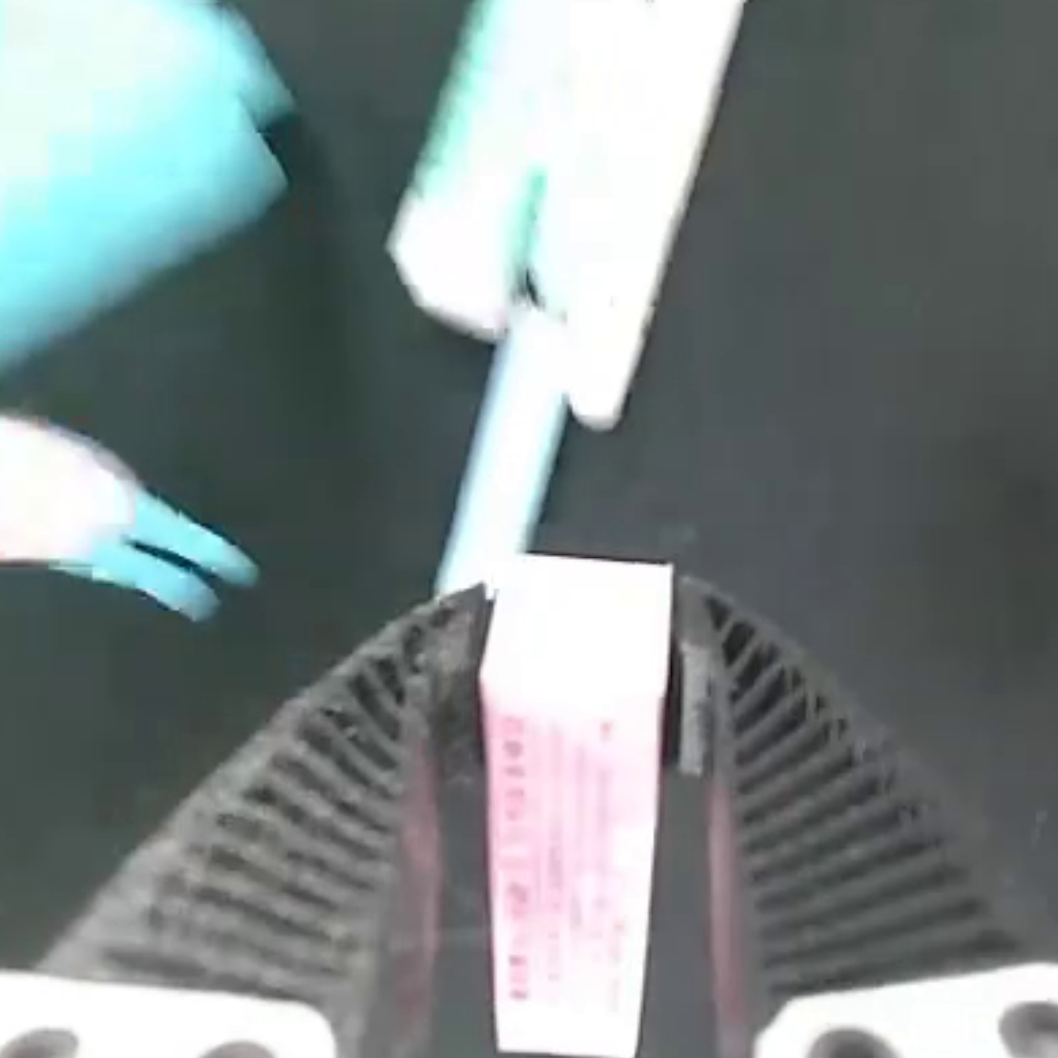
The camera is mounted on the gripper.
What gripper opening do I need for the eraser at (x=571, y=820)?
A: 0.033m
B: 0.018m
B
how far away is the eraser at (x=571, y=820) from the camera in this shot
A: 0.063m
B: 0.127m
B
